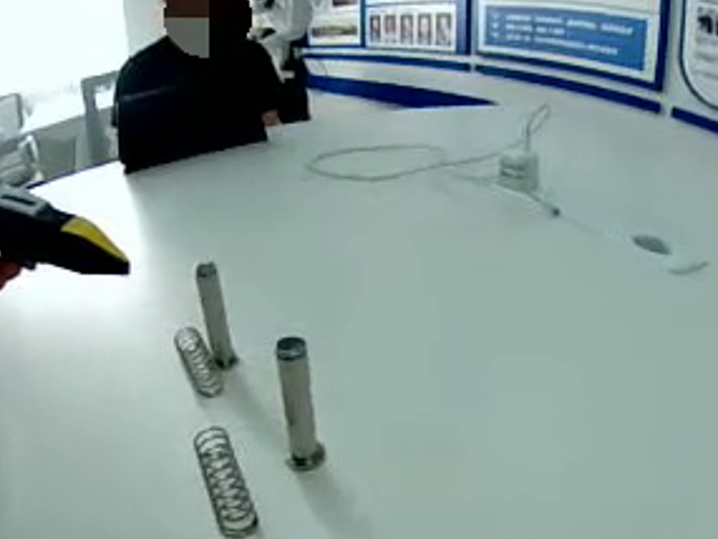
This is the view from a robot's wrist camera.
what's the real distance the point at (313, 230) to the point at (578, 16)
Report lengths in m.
That's roughly 2.36 m.
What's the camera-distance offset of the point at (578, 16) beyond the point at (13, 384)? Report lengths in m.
Around 1.91 m deeper.
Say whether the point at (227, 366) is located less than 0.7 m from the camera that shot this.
yes
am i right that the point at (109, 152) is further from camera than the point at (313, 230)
yes
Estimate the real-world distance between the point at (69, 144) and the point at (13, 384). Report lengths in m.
About 2.07 m apart.
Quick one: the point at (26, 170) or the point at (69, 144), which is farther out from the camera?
It would be the point at (26, 170).
